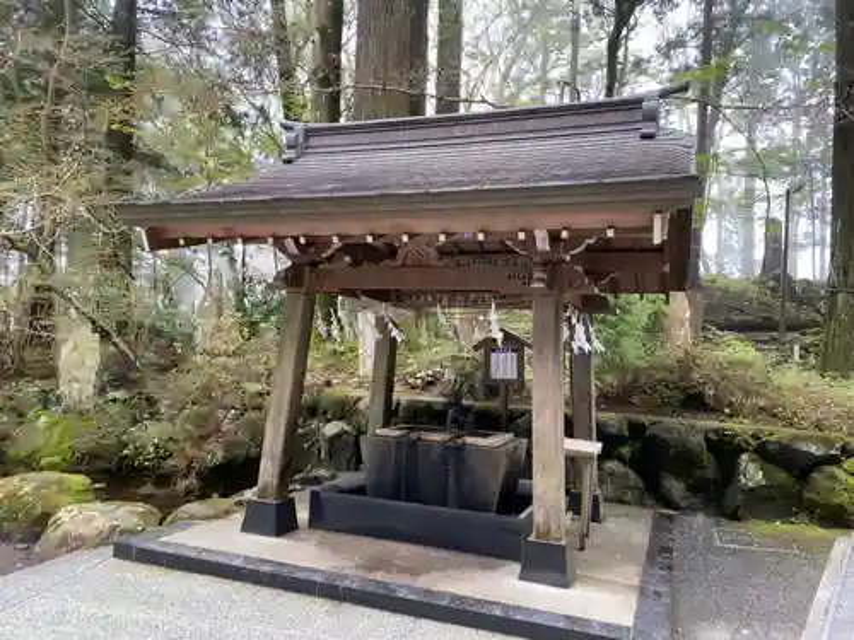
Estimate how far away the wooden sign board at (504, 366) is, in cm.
471.1
